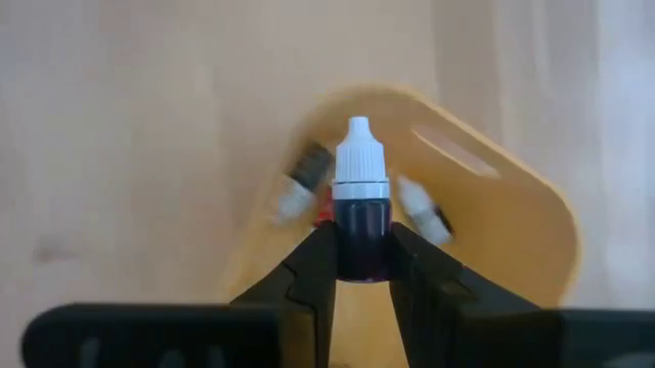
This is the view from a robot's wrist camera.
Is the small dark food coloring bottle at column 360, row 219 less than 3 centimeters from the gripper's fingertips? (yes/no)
yes
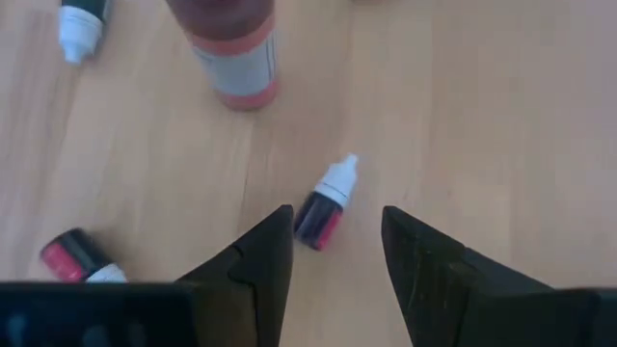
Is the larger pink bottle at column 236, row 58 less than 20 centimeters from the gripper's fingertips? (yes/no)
yes
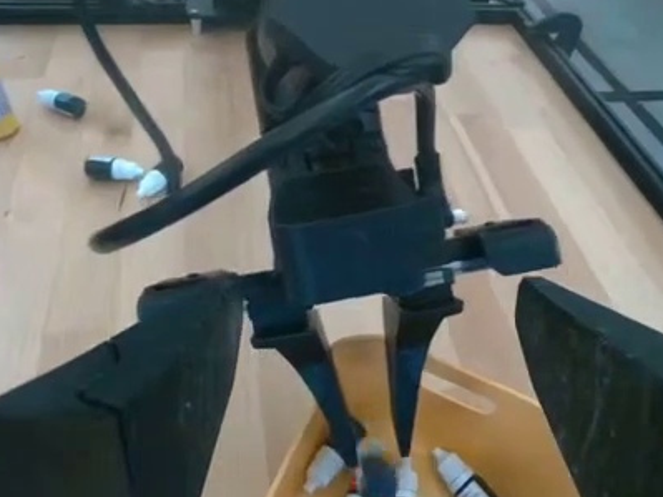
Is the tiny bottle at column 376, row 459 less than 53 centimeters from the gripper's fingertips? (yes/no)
yes
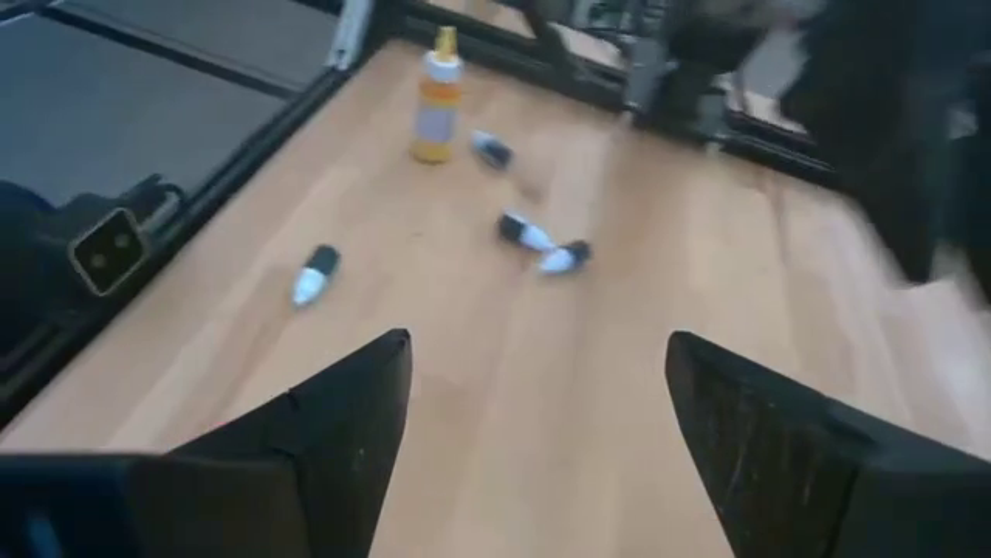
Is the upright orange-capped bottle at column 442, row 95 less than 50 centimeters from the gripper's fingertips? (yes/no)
yes
